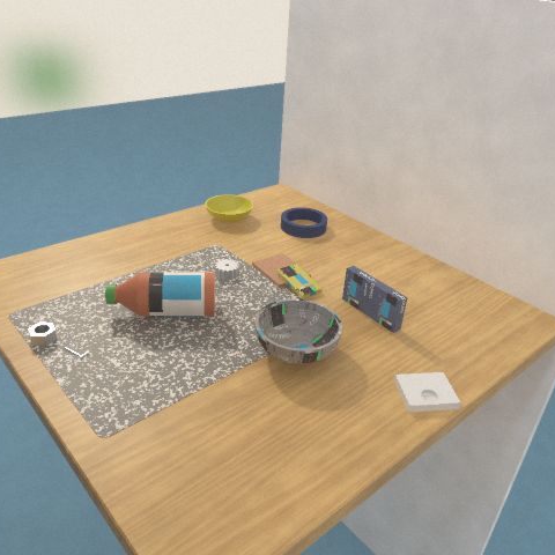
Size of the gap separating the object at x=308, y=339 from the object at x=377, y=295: 88 millimeters
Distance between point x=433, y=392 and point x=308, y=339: 192 millimeters
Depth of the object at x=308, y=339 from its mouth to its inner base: 45 millimeters
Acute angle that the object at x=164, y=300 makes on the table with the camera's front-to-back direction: 83 degrees
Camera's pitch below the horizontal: 31 degrees
